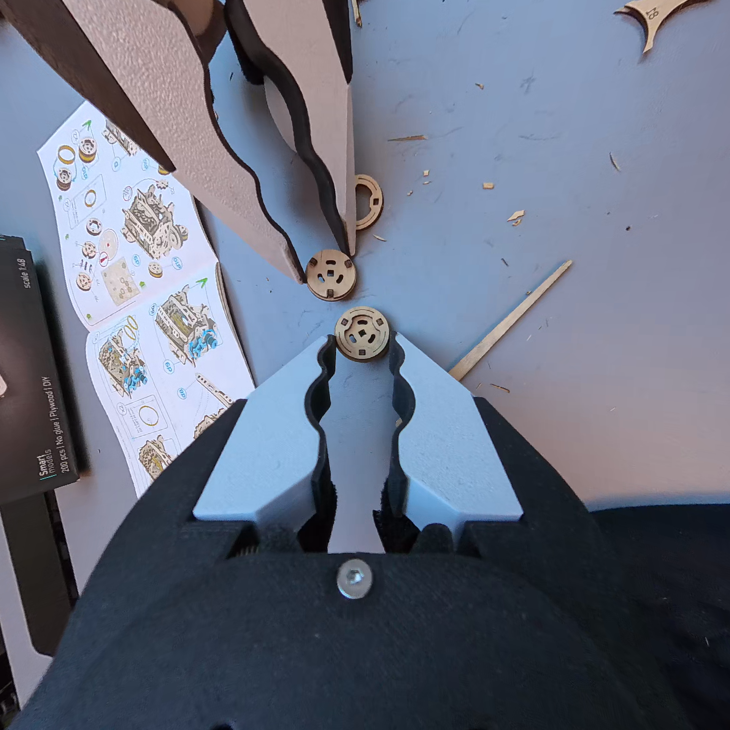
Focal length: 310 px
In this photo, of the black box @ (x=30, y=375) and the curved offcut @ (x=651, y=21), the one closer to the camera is the curved offcut.
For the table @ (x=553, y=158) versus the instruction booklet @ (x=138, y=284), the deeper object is the instruction booklet.
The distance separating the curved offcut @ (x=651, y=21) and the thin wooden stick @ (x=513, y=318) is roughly 11.1 cm.
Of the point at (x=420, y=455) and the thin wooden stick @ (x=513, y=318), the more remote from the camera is the thin wooden stick @ (x=513, y=318).
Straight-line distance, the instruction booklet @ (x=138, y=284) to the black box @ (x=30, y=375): 11.8 cm.
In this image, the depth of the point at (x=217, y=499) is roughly 6.6 cm.
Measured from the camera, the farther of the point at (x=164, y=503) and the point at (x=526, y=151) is the point at (x=526, y=151).
